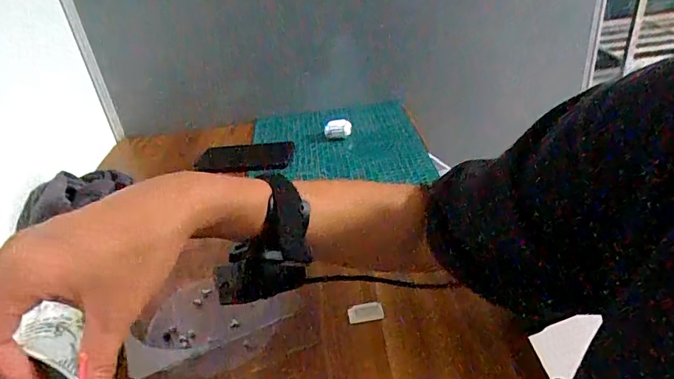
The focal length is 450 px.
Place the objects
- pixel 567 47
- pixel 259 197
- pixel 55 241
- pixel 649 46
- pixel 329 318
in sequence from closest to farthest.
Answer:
pixel 55 241 → pixel 259 197 → pixel 329 318 → pixel 567 47 → pixel 649 46

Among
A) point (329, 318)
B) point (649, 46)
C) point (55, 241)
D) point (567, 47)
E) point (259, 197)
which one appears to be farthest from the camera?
point (649, 46)

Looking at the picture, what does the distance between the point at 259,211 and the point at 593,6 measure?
2.801ft

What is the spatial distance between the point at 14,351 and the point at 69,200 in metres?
0.498

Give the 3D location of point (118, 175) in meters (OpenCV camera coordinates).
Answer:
(-0.371, -0.023, 0.769)

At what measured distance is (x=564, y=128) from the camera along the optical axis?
343 millimetres

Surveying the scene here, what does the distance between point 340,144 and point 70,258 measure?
607 mm

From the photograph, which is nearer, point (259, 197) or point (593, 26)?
point (259, 197)

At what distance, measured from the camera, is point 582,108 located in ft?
1.093

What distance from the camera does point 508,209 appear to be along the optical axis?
0.383 meters

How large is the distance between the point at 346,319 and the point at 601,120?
29.5 cm

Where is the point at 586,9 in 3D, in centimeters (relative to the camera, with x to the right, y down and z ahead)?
(47.8, -34.5, 86.7)

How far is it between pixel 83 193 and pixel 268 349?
0.442 meters

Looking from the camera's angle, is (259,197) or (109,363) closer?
(109,363)

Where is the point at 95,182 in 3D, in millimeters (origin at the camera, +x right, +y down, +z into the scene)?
(-385, -11, 723)

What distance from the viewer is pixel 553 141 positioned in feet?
1.140

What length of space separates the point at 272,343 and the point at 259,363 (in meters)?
0.022

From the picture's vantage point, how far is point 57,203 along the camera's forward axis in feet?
2.175

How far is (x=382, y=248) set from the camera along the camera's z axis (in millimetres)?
409

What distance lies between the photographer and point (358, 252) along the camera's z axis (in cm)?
40.5

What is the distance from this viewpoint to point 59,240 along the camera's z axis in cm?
25.0

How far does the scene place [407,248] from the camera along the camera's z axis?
41.5 centimetres
